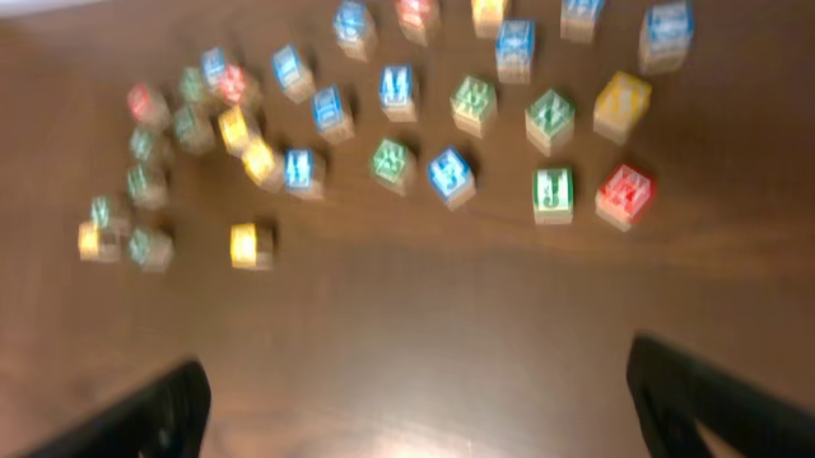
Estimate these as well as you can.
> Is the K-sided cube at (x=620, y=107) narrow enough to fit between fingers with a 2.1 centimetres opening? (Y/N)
N
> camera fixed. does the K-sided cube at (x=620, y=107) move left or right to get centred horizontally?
left
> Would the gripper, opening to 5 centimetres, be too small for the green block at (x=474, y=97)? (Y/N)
N
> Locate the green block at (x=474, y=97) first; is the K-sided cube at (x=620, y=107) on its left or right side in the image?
right
